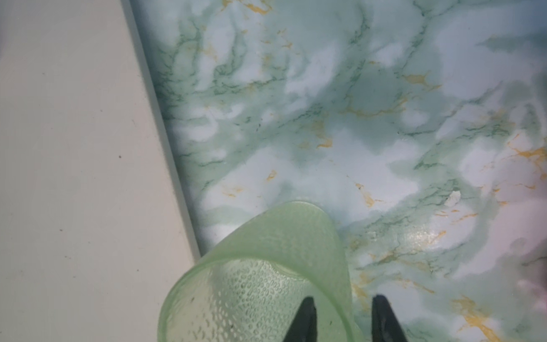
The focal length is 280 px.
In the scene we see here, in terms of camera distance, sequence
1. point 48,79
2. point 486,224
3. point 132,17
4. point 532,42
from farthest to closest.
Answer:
1. point 48,79
2. point 132,17
3. point 486,224
4. point 532,42

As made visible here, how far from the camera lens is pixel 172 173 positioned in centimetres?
18.8

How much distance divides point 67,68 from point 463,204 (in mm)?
246

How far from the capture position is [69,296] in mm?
240

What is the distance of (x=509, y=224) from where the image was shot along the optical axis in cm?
14.2

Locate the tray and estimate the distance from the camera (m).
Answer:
[30, 168], 0.221 m

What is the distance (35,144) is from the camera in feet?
0.707

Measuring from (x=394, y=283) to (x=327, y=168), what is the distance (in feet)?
0.272

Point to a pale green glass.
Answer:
(267, 299)

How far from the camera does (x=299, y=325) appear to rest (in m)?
0.079

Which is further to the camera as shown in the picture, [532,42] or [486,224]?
[486,224]

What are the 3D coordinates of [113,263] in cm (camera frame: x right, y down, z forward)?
(-10.1, 5.7, 22.3)

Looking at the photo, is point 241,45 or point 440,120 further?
point 241,45

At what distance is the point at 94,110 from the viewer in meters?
0.198

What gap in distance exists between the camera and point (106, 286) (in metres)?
0.230

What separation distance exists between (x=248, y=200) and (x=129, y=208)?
0.077m

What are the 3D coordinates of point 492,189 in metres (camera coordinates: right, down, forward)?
(0.128, 0.011, 0.140)

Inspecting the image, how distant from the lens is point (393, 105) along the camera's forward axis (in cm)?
14.7

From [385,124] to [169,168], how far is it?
130 mm
